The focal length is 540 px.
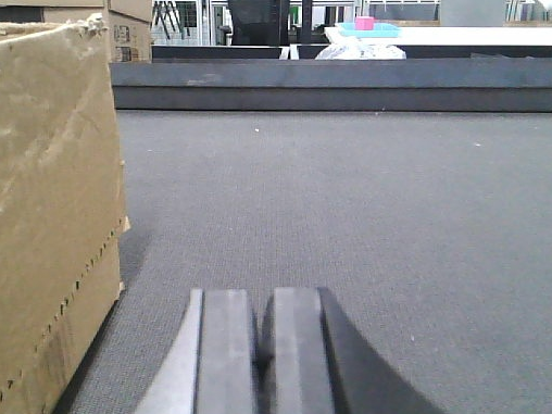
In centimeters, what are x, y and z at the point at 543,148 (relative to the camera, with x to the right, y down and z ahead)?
(36.4, -8.1, 74.7)

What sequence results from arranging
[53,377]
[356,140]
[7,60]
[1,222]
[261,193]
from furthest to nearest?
1. [356,140]
2. [261,193]
3. [53,377]
4. [7,60]
5. [1,222]

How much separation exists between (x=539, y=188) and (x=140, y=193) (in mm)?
447

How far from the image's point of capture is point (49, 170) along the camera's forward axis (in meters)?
0.257

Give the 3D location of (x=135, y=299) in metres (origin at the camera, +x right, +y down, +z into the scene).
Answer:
(-0.104, 0.068, 0.398)

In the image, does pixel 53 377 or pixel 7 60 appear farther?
pixel 53 377

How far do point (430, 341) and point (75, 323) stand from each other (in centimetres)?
23.3

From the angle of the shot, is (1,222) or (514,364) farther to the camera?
(514,364)

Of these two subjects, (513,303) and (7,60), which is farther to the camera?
(513,303)

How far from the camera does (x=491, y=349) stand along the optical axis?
36.1cm

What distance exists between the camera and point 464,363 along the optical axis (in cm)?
34.8

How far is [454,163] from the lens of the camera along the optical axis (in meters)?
0.693

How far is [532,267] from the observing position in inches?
17.96

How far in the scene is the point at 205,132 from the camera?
81.6 cm

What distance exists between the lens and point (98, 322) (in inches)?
13.28

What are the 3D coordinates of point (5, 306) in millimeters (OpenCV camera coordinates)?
(-101, 37, 201)

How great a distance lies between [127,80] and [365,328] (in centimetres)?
77.7

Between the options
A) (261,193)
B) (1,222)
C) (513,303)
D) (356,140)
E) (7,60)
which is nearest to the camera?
(1,222)

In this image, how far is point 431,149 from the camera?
0.741 metres

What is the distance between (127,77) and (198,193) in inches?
20.82

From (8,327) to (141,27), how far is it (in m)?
1.191

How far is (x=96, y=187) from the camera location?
356mm

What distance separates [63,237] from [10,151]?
0.351 ft
